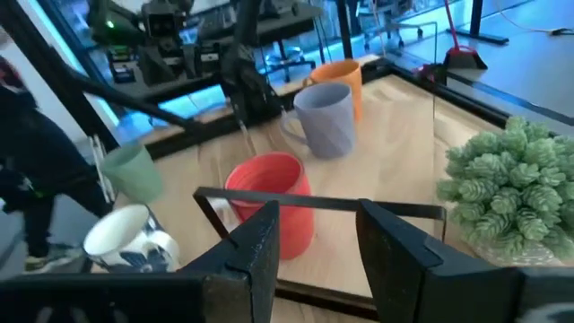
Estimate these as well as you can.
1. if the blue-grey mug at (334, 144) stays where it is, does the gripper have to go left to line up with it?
No.
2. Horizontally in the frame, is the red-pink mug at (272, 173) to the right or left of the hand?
Left.
